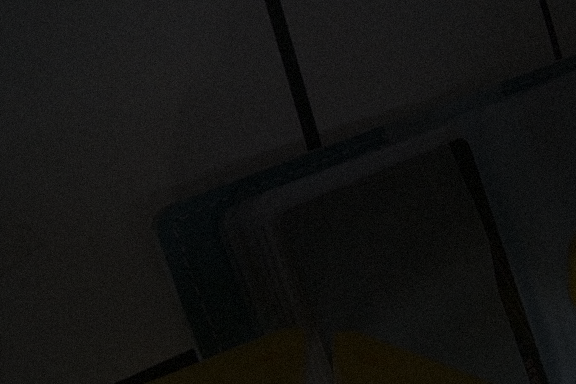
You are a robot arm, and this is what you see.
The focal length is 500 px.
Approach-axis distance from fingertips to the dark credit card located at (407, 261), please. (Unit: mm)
21 mm.

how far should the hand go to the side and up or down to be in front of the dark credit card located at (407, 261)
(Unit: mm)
20 mm right, 6 mm up.

